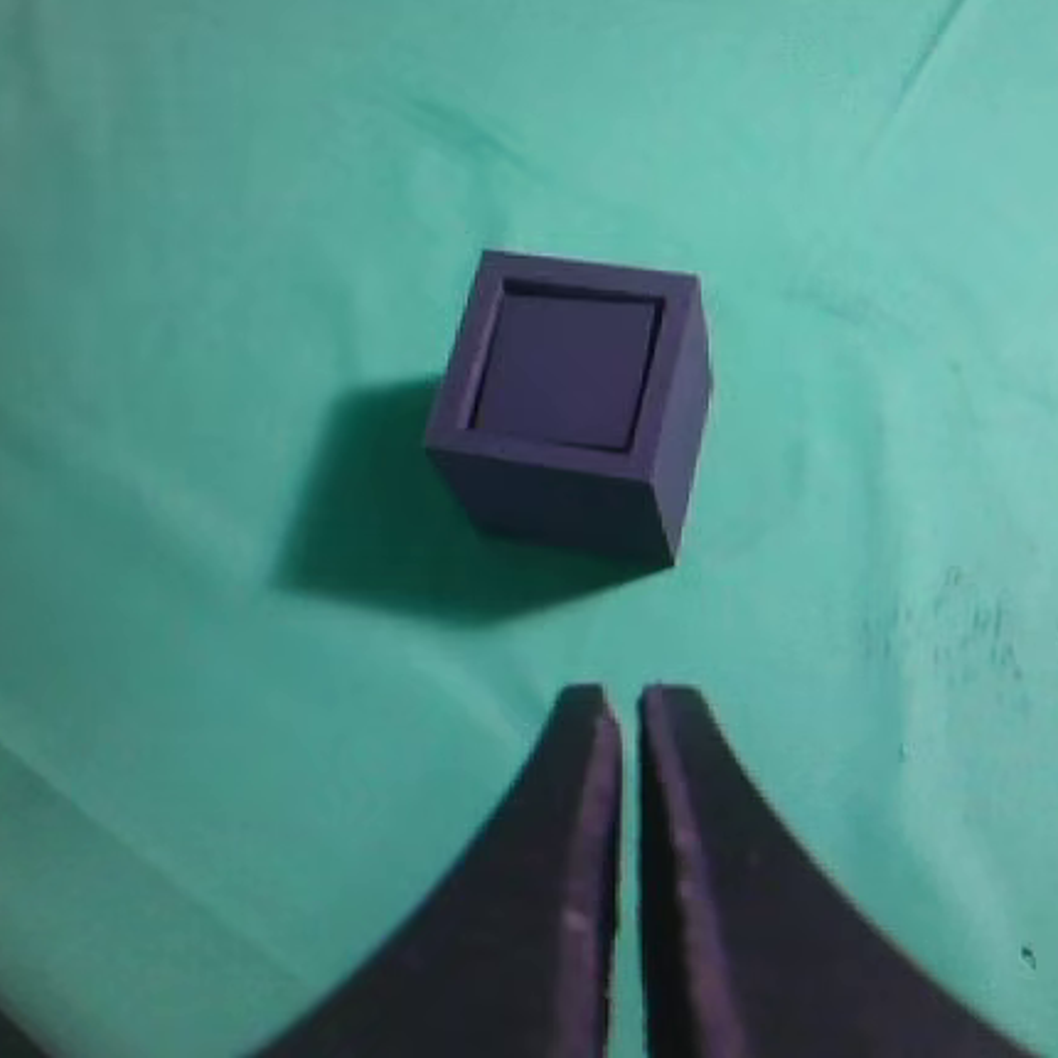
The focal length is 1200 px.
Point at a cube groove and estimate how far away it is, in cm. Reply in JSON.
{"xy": [559, 370], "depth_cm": 41.1}
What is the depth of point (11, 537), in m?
0.506
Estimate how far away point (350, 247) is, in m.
0.546
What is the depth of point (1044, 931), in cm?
39.1
